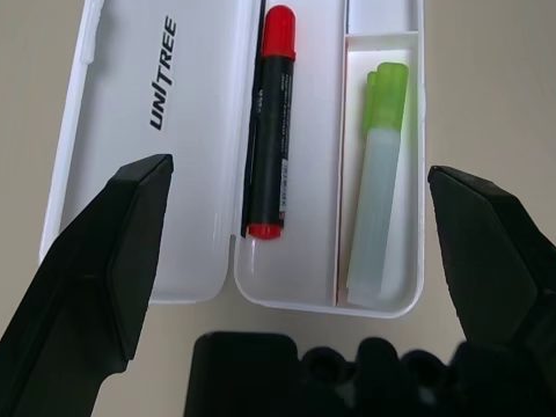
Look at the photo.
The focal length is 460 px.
Query: Estimate the marker @ [268, 187]'s real width, not how big it looks in the image.
Result: 16 millimeters
Query: Find the depth of the marker @ [268, 187].
Result: 218 millimeters
Query: Measure the marker @ [268, 187] for me, longest side.
Result: 124 millimeters
